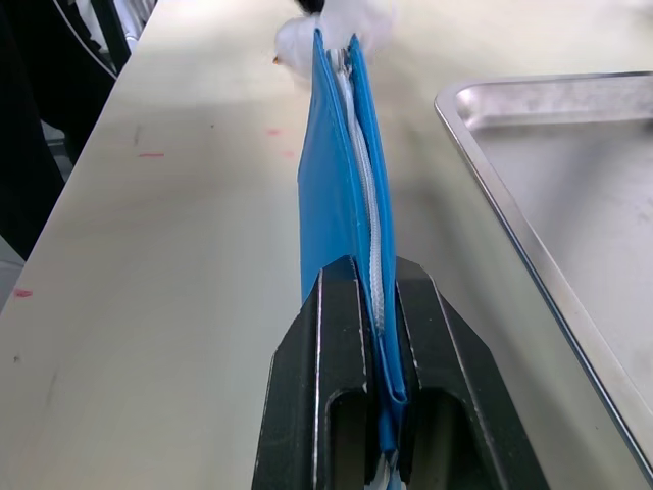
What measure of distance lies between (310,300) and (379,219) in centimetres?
2.3

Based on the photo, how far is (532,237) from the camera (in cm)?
17.6

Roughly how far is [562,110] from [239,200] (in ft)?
0.796

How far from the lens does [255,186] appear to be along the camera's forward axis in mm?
226

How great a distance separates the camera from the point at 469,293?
171mm

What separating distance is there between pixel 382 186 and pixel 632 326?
5.48 inches

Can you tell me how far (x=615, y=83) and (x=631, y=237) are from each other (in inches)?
5.93

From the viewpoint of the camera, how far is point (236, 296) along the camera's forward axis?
0.169 meters

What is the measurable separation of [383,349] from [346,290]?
0.043 ft

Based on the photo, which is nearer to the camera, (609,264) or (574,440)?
(574,440)

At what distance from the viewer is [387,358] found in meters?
0.065

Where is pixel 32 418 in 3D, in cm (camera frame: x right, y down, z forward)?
(-10.1, 6.0, 13.4)

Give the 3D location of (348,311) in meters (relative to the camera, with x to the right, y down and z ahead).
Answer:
(0.003, 0.012, 0.068)

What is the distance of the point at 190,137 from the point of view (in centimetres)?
27.0

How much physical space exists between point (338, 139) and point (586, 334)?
0.115m

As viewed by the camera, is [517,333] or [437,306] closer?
[437,306]

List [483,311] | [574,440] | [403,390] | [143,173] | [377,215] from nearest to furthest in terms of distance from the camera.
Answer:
1. [403,390]
2. [377,215]
3. [574,440]
4. [483,311]
5. [143,173]

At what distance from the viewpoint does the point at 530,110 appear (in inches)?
11.26

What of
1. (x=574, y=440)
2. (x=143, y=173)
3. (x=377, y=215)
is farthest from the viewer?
(x=143, y=173)

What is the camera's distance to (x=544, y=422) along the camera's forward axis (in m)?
0.132

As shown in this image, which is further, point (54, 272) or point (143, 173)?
point (143, 173)

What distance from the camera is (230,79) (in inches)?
13.44

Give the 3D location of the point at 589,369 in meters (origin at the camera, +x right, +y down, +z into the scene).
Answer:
(0.089, 0.044, 0.135)
